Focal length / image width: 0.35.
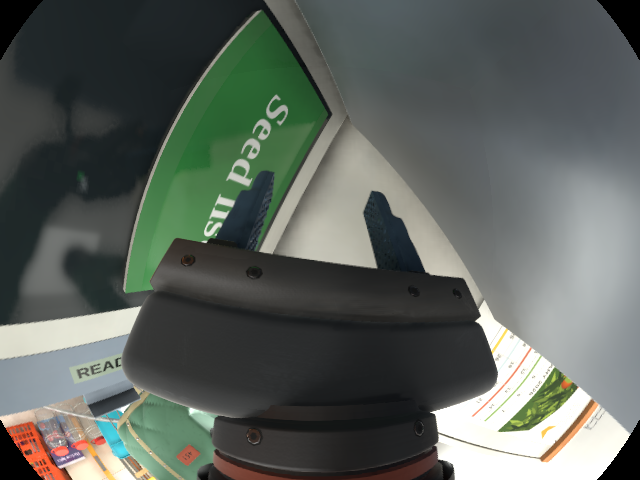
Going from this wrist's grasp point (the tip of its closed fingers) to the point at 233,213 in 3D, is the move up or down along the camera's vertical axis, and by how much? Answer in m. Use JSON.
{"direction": "down", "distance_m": 0.020}

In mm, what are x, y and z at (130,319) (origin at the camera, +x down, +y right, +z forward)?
(64, -152, 123)

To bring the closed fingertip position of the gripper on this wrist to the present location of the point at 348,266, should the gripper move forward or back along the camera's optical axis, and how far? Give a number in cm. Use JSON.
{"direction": "back", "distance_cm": 8.0}

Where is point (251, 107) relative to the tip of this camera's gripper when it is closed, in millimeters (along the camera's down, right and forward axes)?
(-63, -50, -15)

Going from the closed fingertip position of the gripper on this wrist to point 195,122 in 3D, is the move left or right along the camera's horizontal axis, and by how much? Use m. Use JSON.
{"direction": "left", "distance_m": 0.075}

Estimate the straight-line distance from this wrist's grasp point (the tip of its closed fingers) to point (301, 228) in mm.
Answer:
180

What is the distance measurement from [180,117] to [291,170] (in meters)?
0.14

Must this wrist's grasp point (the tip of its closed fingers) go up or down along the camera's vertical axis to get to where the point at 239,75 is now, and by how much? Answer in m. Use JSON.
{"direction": "up", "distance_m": 0.073}

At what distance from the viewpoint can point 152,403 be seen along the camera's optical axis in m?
0.37

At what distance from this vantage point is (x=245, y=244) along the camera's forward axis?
0.279 ft

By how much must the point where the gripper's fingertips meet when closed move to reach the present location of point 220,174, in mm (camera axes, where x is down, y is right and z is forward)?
(-15, -74, -4)

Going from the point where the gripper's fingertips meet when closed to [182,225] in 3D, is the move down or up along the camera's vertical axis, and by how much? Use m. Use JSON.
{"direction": "down", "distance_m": 0.022}

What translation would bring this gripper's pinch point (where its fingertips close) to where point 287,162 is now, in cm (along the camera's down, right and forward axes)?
(-4.5, -3.3, 6.1)

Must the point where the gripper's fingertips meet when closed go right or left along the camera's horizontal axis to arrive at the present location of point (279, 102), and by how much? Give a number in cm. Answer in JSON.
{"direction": "left", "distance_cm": 3.4}

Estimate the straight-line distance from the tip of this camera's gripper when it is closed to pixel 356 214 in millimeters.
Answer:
160

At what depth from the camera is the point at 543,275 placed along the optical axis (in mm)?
70

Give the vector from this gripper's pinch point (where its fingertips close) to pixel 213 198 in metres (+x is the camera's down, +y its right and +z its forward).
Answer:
(0.001, -0.081, 0.002)

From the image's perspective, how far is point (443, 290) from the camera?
7.0 centimetres

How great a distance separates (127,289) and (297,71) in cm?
21.2

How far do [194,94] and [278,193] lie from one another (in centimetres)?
14.1
